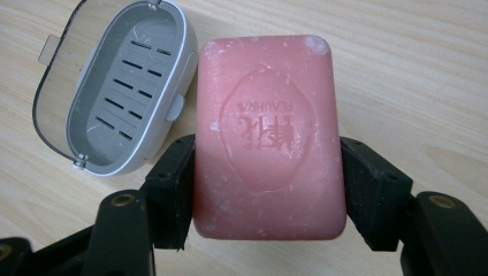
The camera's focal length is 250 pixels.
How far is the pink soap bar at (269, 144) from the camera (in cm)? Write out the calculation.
Actual span ≈ 6.9 cm
Opposite edges: (269, 37), (269, 239)
Span in the image = 239 − 37 = 202 px
Depth = focal length × actual span ÷ span in the image = 250 × 6.9 ÷ 202 = 8.5 cm
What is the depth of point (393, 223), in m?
0.07
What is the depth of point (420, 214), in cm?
6.4
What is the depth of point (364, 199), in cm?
7.6
